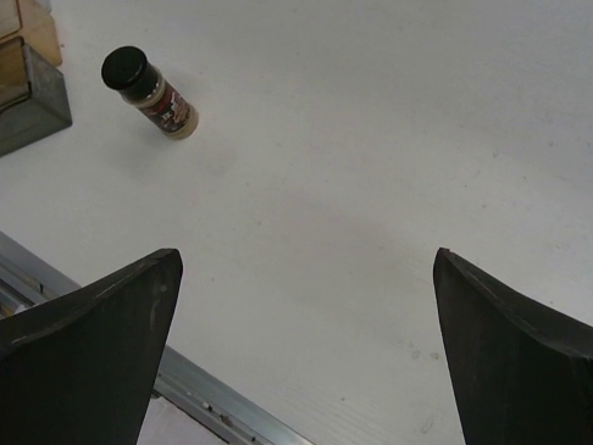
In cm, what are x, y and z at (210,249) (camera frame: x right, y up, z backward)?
(-7.9, -2.4, -44.7)

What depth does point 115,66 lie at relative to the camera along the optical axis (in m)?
0.397

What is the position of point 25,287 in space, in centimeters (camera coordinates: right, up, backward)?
(-26.8, -6.4, -48.8)

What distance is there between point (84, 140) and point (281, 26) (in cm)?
24.0

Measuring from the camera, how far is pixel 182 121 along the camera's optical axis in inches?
18.35

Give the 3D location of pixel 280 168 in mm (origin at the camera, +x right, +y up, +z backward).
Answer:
(-15, 51, -452)

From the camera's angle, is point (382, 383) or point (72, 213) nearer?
point (382, 383)

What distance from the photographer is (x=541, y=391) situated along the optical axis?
0.250 feet

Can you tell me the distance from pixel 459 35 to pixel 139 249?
36.9cm

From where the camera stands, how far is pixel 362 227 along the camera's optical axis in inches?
16.44

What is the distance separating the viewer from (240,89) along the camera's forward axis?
1.594 feet

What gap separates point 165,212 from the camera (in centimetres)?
46.9

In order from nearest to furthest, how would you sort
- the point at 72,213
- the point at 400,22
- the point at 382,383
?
the point at 382,383
the point at 400,22
the point at 72,213

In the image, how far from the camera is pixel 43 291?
0.482m

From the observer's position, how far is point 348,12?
0.480m

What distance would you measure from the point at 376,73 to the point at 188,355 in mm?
312

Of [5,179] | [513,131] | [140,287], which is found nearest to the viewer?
[140,287]

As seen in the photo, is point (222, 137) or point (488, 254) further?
point (222, 137)

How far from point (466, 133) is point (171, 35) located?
334 millimetres

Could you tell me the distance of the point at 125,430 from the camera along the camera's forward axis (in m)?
0.115

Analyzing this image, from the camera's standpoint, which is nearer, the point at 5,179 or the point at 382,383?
the point at 382,383

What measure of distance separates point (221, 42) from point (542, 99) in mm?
326

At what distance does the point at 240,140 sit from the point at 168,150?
76mm
